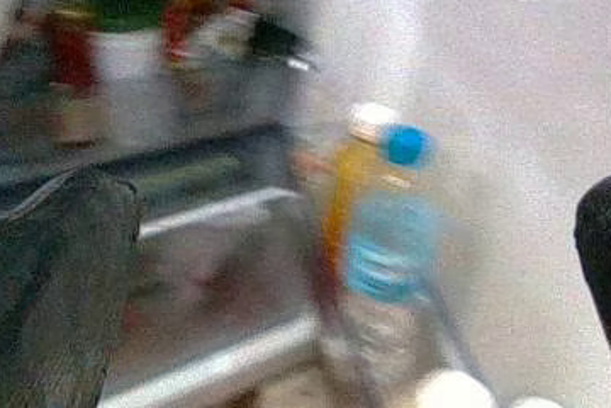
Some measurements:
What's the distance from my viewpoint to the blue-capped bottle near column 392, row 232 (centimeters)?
46.0 cm

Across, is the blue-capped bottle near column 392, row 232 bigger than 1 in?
yes

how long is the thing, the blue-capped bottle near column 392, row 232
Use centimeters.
17.8 cm

